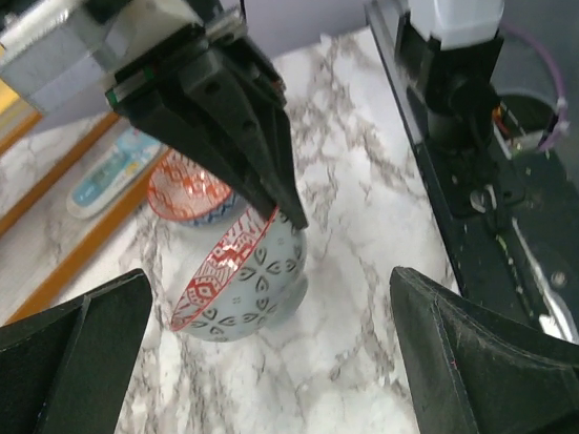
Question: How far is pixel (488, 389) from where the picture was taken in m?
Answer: 0.078 m

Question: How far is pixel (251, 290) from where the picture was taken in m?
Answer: 0.239 m

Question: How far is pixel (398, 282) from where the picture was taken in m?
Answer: 0.142 m

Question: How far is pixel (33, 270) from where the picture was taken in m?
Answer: 0.539 m

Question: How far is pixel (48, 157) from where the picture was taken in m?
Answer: 0.671 m

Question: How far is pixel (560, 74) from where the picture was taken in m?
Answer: 0.464 m

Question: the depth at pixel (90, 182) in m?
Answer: 0.574 m

